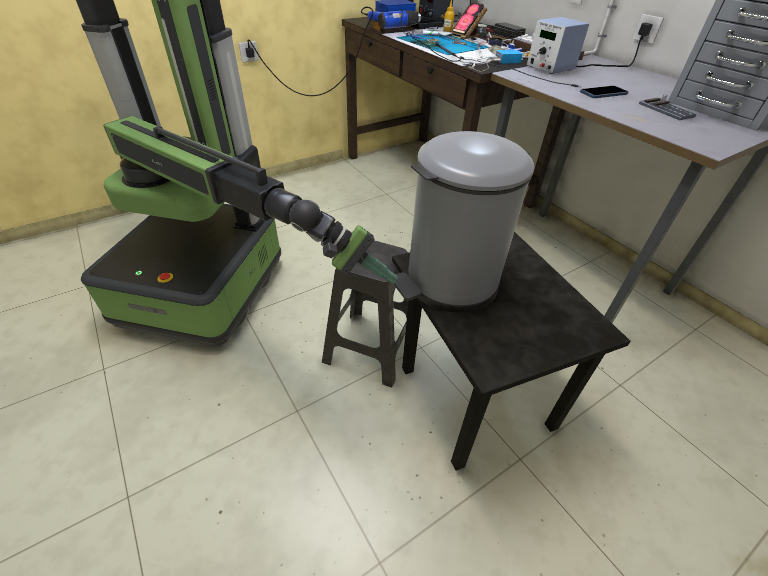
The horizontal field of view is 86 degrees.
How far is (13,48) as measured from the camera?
1.57m

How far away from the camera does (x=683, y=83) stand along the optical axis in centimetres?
130.0

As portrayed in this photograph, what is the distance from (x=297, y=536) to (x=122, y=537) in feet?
1.46

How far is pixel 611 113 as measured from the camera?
4.135 ft

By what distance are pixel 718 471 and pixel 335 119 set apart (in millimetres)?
2367

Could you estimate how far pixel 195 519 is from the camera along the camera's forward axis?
1.09 metres

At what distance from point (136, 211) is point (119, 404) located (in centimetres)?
61.9

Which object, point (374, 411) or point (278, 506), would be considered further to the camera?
point (374, 411)

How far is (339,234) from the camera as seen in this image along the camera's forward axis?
0.96m

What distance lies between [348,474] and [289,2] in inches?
82.30

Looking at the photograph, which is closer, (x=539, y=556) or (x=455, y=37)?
(x=539, y=556)

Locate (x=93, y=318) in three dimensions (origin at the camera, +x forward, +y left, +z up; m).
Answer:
(1.599, 1.120, -0.118)

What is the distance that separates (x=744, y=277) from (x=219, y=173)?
6.206ft

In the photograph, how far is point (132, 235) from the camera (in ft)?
5.07

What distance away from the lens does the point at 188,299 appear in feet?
4.32

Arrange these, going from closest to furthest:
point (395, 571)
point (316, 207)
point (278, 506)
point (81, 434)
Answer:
point (316, 207) → point (395, 571) → point (278, 506) → point (81, 434)

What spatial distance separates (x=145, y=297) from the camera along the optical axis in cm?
134.9

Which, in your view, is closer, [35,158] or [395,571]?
[395,571]

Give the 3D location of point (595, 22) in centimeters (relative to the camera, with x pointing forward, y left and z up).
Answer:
(172.0, -87.7, 110.1)

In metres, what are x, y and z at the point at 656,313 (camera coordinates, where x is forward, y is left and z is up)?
(1.712, -1.125, -0.105)

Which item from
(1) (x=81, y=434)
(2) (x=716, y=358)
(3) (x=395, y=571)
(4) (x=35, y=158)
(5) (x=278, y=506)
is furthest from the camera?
(4) (x=35, y=158)

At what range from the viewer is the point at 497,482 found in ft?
3.90

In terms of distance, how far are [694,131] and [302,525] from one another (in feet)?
5.03
